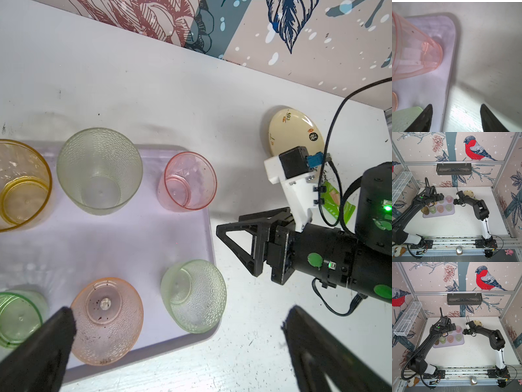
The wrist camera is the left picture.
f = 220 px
Operator: what depth is the tray @ <105, 244> at
Robot: Approx. 306 millimetres.
Operator: What lateral offset do the fingertips have to make up to be aligned with the tray @ <105, 244>?
Robot: 100 millimetres left.
